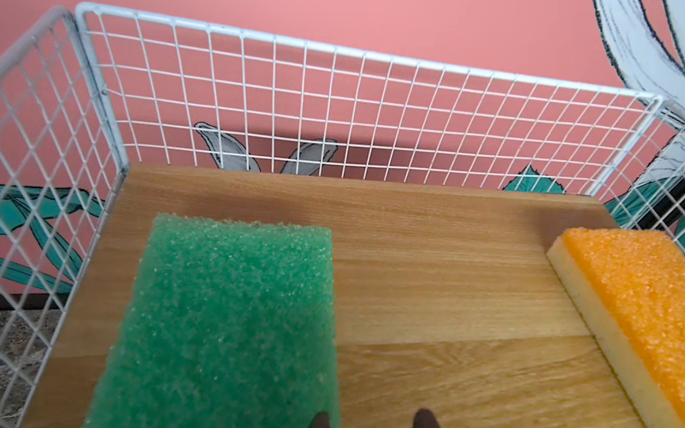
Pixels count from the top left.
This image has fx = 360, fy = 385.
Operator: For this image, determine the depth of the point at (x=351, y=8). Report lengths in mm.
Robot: 362 mm
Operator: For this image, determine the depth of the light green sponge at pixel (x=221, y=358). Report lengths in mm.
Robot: 113 mm
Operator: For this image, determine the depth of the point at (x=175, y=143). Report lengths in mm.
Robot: 443 mm
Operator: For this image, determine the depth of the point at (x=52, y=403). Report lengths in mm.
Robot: 117 mm
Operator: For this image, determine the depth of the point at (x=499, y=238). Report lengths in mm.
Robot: 198 mm
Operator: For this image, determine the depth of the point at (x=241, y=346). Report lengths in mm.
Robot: 117 mm
